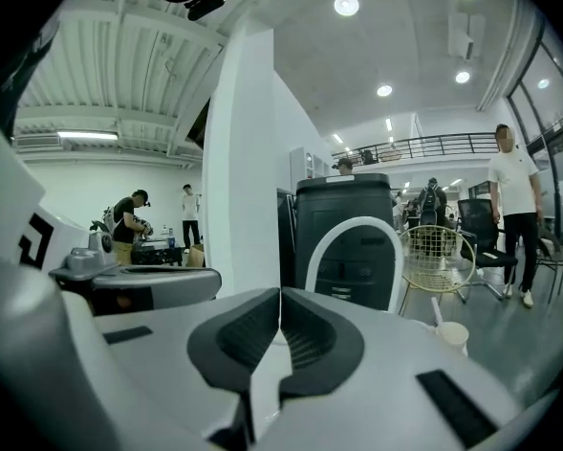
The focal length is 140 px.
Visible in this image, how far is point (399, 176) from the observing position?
4.050m

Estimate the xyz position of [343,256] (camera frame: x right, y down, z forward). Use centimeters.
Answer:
(31.0, 15.5, 68.4)

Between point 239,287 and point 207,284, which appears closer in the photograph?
point 207,284

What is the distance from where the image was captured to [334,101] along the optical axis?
3.890 meters

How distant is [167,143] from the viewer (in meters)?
2.234

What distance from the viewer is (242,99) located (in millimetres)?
468

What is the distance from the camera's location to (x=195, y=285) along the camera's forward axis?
9.9 cm

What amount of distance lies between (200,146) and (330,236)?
312.2cm

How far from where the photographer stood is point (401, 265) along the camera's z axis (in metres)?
0.243

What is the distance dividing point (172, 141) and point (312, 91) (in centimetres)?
438.3

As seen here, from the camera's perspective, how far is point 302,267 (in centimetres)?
80.9

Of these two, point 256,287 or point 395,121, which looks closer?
point 256,287

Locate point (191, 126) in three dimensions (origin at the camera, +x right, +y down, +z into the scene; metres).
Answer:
(-1.440, -1.550, 1.801)

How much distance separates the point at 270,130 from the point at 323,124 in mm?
5713

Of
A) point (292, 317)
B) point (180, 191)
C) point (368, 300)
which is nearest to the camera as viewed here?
point (292, 317)

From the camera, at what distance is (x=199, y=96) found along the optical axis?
1.230 meters

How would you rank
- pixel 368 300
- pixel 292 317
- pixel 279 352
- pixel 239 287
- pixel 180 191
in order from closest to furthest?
1. pixel 292 317
2. pixel 279 352
3. pixel 239 287
4. pixel 368 300
5. pixel 180 191

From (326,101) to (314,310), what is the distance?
6.017 metres

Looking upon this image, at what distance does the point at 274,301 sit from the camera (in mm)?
101

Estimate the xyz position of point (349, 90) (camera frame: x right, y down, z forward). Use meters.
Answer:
(2.168, -4.292, 3.283)

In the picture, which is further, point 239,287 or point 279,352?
point 239,287

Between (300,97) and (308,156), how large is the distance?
3694mm

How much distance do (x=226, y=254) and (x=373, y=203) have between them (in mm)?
683
